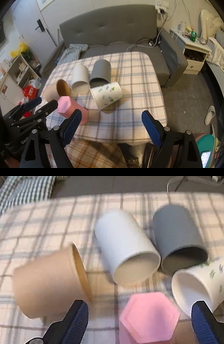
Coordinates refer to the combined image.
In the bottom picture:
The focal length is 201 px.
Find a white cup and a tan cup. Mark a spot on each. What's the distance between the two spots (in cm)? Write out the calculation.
White cup: at (126, 248), depth ≈ 25.6 cm
Tan cup: at (47, 285), depth ≈ 20.8 cm
Difference across the image ≈ 9.7 cm
Depth difference = 25.6 − 20.8 = 4.8 cm
Straight-line distance = √(difference across the image² + depth difference²) = √(9.7² + 4.8²) = 10.8 cm
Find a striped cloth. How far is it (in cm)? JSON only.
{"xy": [26, 189], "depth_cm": 72.3}
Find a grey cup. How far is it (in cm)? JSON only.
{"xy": [178, 237], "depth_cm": 27.3}
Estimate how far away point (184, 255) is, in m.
0.315
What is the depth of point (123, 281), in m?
0.287
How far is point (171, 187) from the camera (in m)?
0.831
